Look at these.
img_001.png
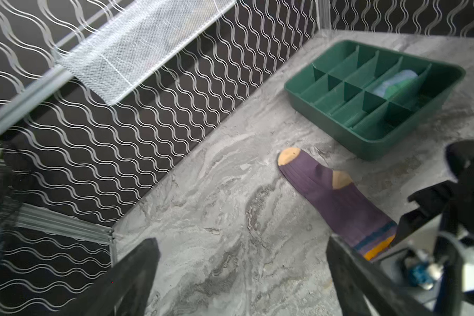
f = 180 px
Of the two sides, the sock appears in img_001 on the right.
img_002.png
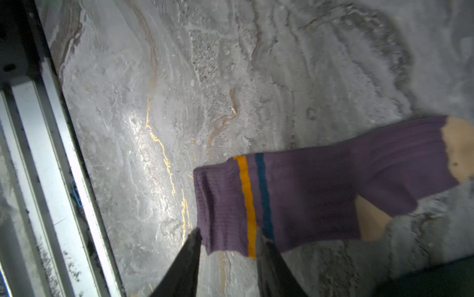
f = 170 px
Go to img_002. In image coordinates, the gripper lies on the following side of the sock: left.
